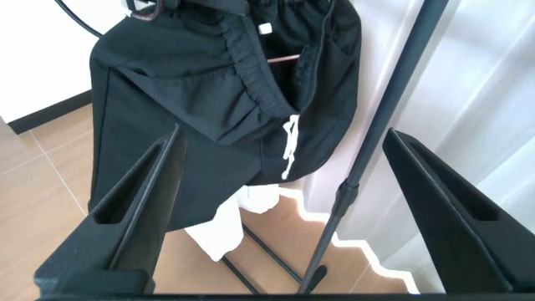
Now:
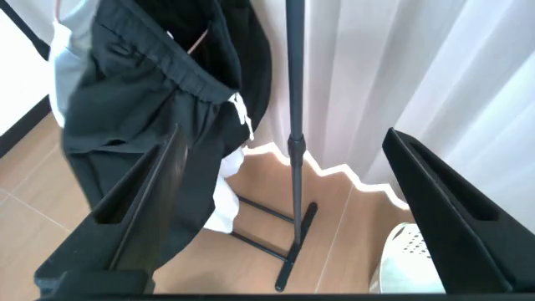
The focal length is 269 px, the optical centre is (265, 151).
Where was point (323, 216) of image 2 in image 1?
[329, 285]
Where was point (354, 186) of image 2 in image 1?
[371, 265]
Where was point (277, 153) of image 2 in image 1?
[299, 204]
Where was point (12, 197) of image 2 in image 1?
[45, 156]
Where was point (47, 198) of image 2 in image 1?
[74, 168]
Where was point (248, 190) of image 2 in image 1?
[261, 228]
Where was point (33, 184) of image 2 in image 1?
[68, 151]
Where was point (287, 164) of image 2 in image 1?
[307, 219]
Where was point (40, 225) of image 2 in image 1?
[57, 190]
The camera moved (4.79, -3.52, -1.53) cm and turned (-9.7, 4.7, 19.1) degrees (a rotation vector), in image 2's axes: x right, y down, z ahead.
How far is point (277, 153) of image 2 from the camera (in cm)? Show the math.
Match in image 1: (299, 204)
Lens distortion: small
Without the rotation = (299, 204) rotated by (9.7, -4.7, -19.1) degrees = (284, 148)
Parallax in x = 284 - 277 = 7 px, too small to triangulate
Estimated depth: about 145.4 cm
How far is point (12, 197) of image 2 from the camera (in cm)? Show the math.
Match in image 1: (45, 156)
Lens distortion: too large to triangulate
Estimated depth: about 146.5 cm
